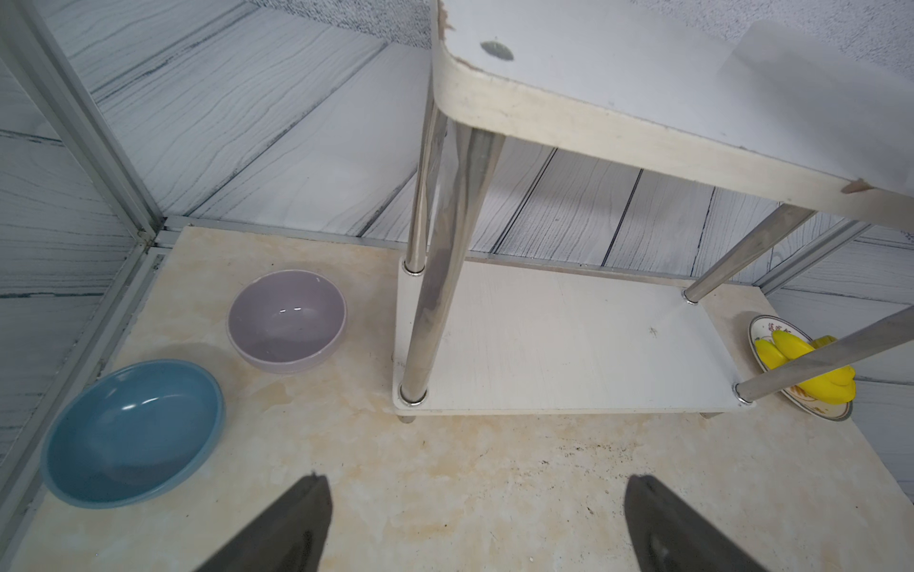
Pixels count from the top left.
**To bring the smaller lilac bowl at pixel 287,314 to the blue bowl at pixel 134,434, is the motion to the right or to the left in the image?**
left

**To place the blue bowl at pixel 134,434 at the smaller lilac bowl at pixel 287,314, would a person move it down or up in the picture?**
up

